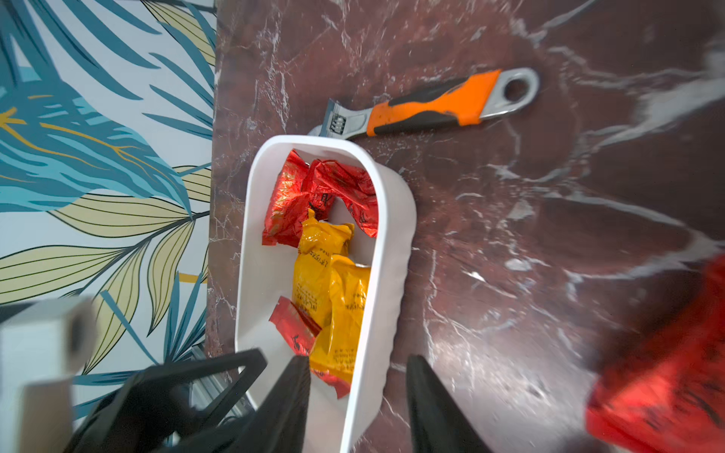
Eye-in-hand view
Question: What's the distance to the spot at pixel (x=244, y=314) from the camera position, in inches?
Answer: 10.5 in

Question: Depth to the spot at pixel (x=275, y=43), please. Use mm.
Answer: 325 mm

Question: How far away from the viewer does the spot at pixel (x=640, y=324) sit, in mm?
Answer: 127 mm

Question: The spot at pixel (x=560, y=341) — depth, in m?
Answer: 0.148 m

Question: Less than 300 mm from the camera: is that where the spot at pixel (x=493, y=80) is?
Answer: yes

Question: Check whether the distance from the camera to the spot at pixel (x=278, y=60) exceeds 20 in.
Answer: no

